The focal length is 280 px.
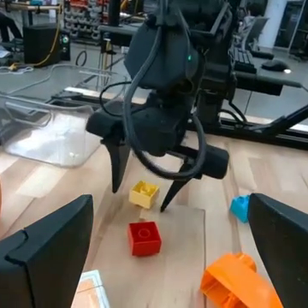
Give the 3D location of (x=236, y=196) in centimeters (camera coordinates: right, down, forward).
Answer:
(12.8, 6.6, 43.2)

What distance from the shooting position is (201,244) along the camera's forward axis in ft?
1.093

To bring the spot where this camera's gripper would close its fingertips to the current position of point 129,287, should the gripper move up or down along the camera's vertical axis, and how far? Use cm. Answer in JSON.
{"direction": "down", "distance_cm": 11.1}

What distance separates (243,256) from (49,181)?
28.1cm

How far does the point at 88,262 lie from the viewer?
289 millimetres

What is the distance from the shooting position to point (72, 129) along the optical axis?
420 mm

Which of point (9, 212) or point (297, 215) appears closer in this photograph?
point (297, 215)

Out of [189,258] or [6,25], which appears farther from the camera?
[6,25]

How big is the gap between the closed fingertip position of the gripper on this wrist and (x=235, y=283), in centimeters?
18.5

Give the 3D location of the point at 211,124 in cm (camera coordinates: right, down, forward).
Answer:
(12.9, -6.6, 62.7)

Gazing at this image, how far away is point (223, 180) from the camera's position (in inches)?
18.31

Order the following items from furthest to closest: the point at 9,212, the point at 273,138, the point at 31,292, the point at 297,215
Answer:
the point at 273,138
the point at 9,212
the point at 297,215
the point at 31,292

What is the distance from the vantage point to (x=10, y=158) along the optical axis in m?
0.444

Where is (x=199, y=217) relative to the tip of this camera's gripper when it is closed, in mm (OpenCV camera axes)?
(54, 66, 266)

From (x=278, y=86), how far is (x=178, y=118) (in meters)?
0.822

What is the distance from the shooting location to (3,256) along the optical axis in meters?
0.059

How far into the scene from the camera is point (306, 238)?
0.244 ft

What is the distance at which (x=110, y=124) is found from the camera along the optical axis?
0.348 metres

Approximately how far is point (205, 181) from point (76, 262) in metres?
0.386

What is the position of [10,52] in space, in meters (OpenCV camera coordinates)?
(-2.009, -1.422, 3.830)

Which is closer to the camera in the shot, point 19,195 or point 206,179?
point 19,195

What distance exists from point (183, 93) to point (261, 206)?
0.220m

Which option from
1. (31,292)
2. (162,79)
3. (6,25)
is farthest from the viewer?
(6,25)

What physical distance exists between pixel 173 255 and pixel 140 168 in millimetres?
186

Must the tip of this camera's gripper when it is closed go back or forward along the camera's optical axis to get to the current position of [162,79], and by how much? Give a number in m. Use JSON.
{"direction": "forward", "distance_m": 0.150}

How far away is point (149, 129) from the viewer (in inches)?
11.13

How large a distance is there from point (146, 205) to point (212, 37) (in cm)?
22.2
